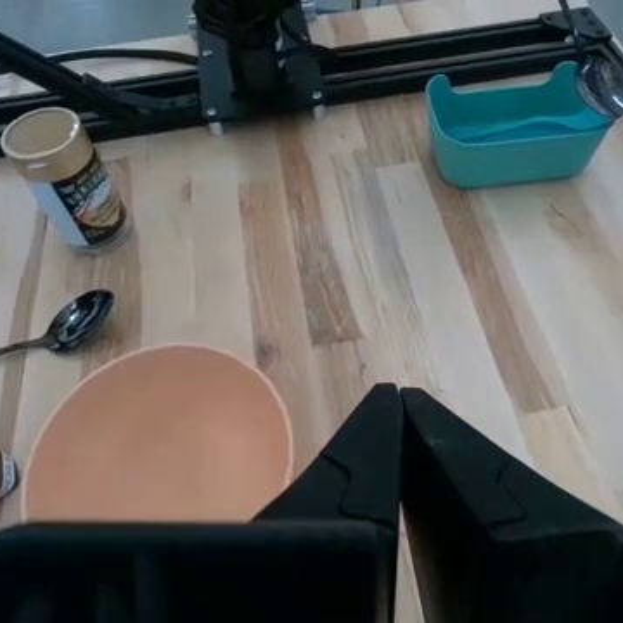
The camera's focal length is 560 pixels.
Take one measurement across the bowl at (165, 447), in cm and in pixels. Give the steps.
True size: about 14.4 cm
Edge pixels: (40, 433), (291, 433)
Size in the image = 291 - 40 = 251 px
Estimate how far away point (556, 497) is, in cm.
6.3
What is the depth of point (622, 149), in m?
0.54
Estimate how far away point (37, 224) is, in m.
0.52
